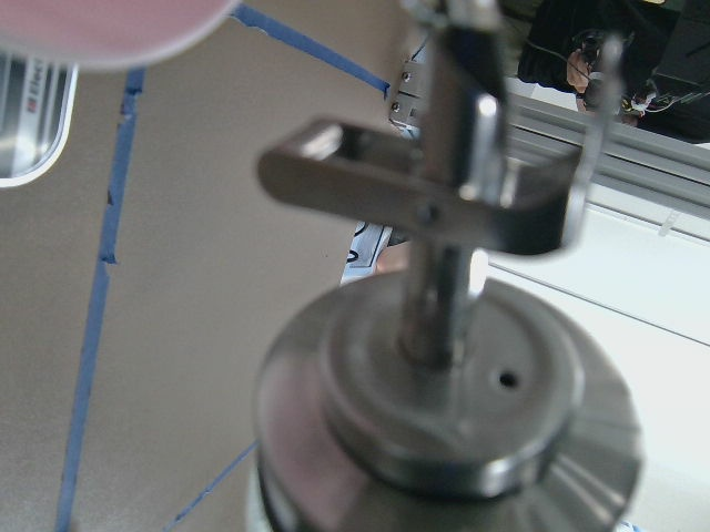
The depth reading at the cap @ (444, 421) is 4.6 in.
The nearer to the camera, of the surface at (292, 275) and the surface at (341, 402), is the surface at (341, 402).
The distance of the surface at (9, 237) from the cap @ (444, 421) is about 6.9 in.
